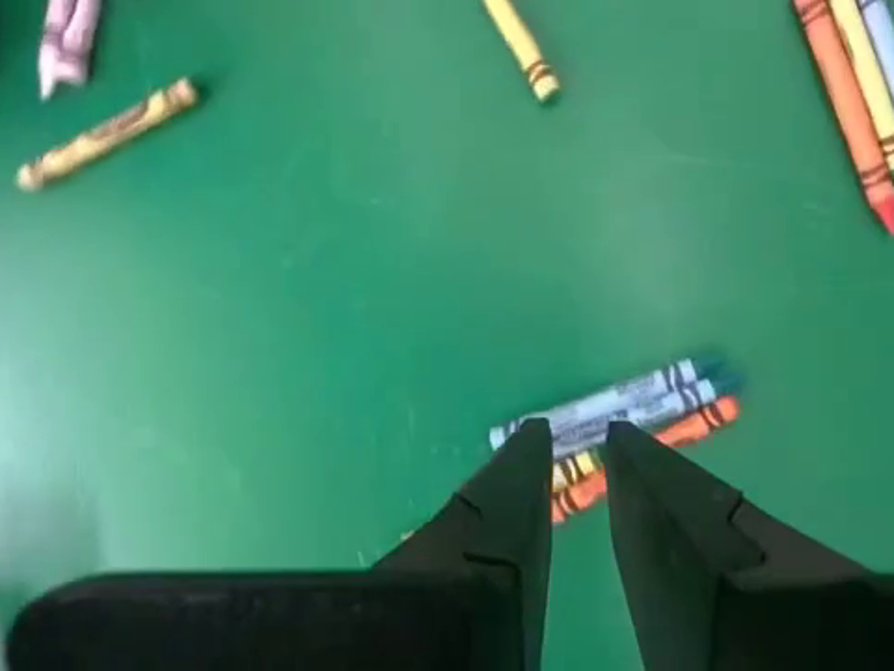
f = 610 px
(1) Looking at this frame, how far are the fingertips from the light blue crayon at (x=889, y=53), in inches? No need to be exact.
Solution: Around 7 inches
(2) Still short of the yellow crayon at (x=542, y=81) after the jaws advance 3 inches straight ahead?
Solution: Yep
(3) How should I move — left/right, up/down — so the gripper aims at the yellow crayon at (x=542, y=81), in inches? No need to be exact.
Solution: 0 inches to the left, 3 inches up
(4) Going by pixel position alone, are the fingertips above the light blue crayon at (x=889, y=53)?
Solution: Nope
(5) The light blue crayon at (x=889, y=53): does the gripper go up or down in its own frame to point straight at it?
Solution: Up
